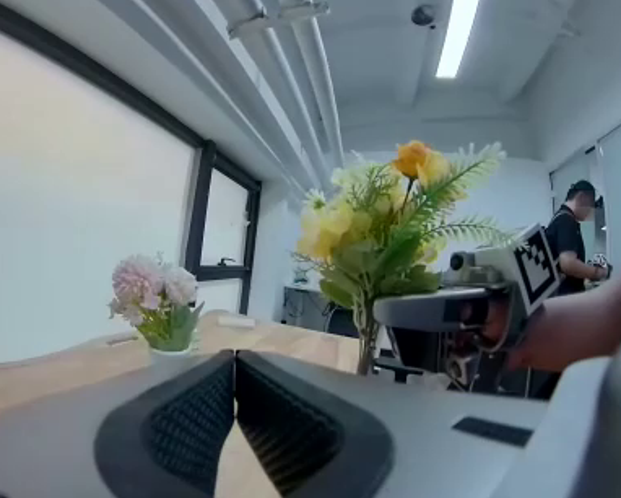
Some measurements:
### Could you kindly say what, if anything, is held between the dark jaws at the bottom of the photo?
Nothing

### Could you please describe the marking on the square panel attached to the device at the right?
A black-and-white blocky square marker

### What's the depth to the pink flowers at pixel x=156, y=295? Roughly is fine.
approx. 0.23 meters

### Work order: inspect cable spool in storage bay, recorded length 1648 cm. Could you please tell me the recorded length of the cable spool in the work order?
The recorded length of the cable spool is 1648 cm.

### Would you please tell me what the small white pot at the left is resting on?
A light wooden table

